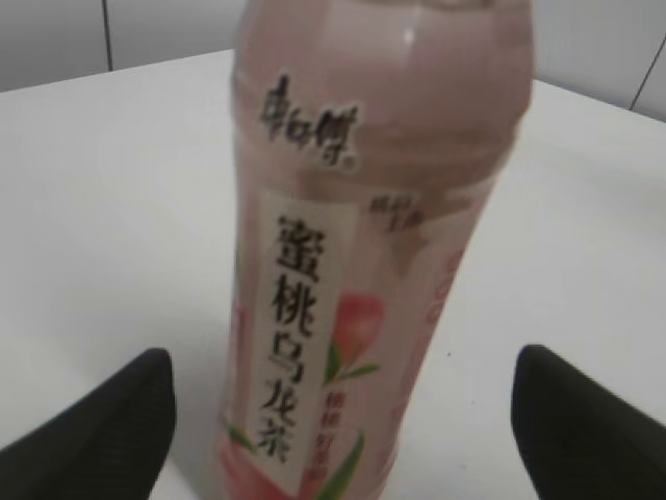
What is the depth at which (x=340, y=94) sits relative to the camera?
0.08m

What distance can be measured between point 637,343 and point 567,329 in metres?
0.03

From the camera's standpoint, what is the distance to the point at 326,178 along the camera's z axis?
0.290 feet

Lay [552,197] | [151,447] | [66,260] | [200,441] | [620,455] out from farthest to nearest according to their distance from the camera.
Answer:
[552,197]
[66,260]
[200,441]
[151,447]
[620,455]

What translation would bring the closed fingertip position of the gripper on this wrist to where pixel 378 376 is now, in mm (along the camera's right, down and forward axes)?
(8, -3, -4)

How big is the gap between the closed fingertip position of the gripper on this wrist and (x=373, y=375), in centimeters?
0.9

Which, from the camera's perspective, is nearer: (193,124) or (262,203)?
(262,203)

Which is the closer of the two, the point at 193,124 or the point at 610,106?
the point at 193,124

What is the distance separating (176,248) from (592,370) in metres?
0.20

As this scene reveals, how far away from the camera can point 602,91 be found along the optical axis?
1.773ft

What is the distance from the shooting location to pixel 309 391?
0.12 meters

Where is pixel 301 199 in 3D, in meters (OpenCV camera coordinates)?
(-0.006, -0.006, 0.092)

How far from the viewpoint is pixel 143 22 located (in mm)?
510

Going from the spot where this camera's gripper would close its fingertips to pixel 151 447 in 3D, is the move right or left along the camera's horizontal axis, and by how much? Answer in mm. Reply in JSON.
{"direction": "left", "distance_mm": 40}

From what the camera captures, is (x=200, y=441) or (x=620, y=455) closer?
(x=620, y=455)

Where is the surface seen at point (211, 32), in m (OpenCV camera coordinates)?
(-0.135, -0.222, 0.575)

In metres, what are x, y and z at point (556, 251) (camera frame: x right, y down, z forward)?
(0.132, 0.011, 0.305)

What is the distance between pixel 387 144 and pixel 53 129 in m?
0.32

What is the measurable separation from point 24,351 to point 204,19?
457mm

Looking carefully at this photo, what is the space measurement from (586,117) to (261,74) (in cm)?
48.6

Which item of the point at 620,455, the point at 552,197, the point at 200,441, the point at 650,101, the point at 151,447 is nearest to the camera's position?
the point at 620,455

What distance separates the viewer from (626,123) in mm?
496

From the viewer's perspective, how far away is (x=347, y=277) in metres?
0.10

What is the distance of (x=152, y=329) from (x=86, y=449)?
138 millimetres

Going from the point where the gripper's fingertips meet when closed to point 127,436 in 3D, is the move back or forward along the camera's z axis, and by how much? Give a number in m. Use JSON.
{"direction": "back", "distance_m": 0.024}

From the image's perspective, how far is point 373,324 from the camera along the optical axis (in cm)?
10.6

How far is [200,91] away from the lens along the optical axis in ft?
1.36
